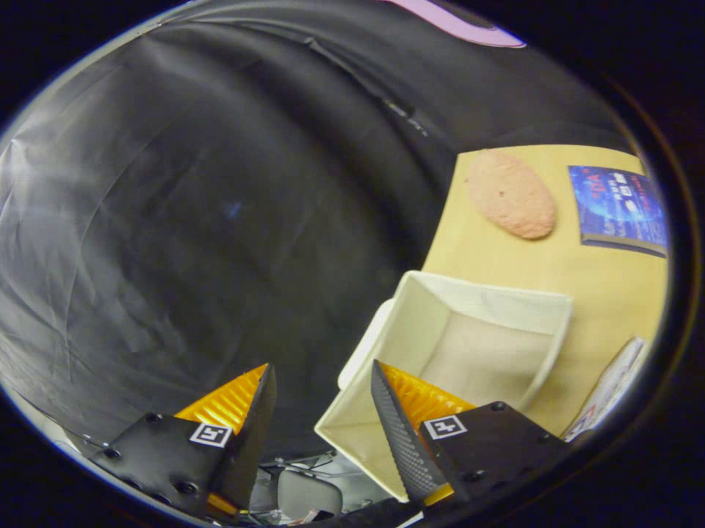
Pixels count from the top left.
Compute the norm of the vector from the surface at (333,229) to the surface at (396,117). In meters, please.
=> About 0.471m.
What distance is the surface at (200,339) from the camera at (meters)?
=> About 0.382m.
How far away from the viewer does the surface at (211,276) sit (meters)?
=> About 0.394m.
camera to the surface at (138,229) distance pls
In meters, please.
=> About 0.296m.
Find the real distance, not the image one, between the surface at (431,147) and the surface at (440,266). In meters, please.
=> About 0.501m.
